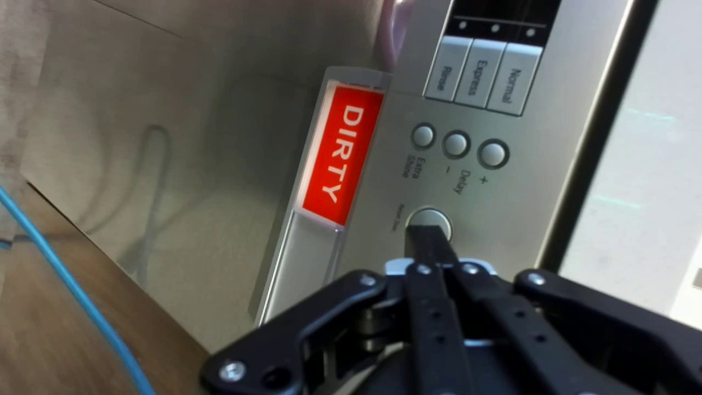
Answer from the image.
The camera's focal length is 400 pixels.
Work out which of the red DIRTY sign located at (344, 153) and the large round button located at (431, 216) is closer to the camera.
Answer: The large round button
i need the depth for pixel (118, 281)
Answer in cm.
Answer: 42.1 cm
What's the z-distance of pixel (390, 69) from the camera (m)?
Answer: 0.234 m
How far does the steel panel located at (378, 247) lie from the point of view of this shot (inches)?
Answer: 8.2 in
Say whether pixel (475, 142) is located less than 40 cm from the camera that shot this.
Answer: Yep
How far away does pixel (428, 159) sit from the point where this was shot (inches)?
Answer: 7.6 in
